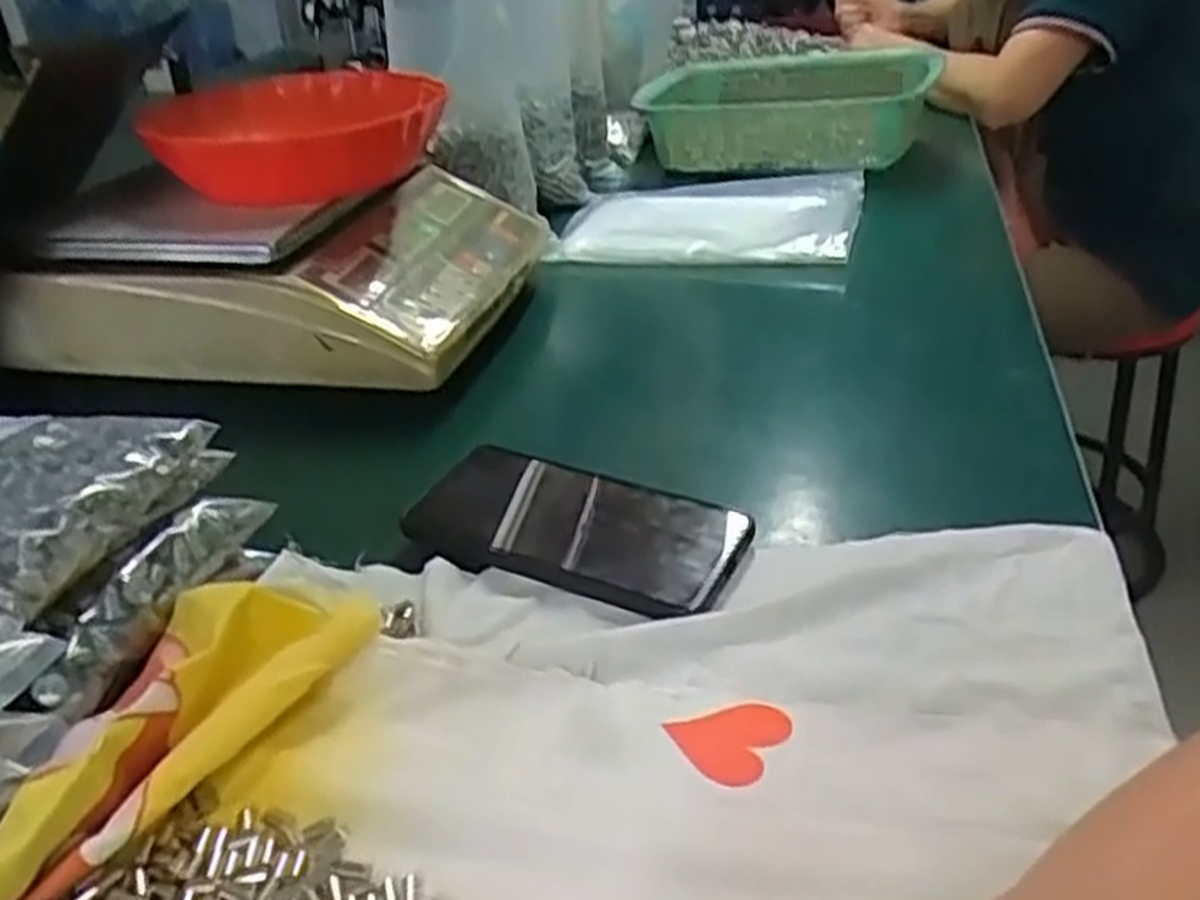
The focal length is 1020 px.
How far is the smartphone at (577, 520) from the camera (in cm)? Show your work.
Opposite edges: (425, 492), (732, 574)
Actual span parallel to the image plane: about 15.4 cm
Span in the image = sqrt((732 - 425)^2 + (574 - 492)^2) = 318 px
Distance = focal length * actual span / span in the image = 1020 * 15.4 / 318 = 49.4 cm
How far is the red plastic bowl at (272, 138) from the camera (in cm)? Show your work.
Opposite edges: (134, 130), (448, 100)
Actual span parallel to the image plane: about 23.0 cm
Span in the image = sqrt((448 - 134)^2 + (130 - 100)^2) = 315 px
Distance = focal length * actual span / span in the image = 1020 * 23.0 / 315 = 74.5 cm
